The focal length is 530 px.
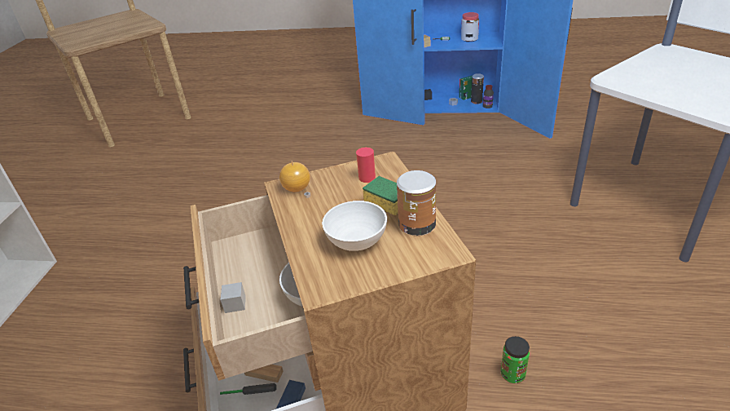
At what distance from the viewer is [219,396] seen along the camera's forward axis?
1181 mm

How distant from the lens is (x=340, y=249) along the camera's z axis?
101.7cm

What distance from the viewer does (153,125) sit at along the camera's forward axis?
8.500 ft

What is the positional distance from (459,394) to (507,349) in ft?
0.519

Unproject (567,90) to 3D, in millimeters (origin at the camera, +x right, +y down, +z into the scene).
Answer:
(981, -558, 2549)

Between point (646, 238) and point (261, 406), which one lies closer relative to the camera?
point (261, 406)

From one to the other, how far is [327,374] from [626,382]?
2.487 ft

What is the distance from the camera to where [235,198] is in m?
2.029

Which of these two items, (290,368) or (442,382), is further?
(290,368)

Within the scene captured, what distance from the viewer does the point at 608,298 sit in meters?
1.486

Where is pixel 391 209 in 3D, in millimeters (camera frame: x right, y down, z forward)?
(55, 9, 1084)

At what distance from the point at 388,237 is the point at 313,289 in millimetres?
190

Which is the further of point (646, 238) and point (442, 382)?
point (646, 238)

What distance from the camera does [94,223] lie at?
6.460ft

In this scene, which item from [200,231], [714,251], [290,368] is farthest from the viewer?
[714,251]

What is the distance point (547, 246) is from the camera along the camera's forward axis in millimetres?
1675

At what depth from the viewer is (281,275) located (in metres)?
1.058

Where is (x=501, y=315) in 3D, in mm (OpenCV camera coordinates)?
(380, 307, 1464)

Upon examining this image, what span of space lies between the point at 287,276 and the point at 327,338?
184 millimetres

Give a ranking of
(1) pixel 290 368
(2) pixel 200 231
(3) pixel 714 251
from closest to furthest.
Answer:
(2) pixel 200 231, (1) pixel 290 368, (3) pixel 714 251

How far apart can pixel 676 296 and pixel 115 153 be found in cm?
226.2

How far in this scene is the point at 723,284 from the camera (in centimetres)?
149.3

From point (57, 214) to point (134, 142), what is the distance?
0.556m
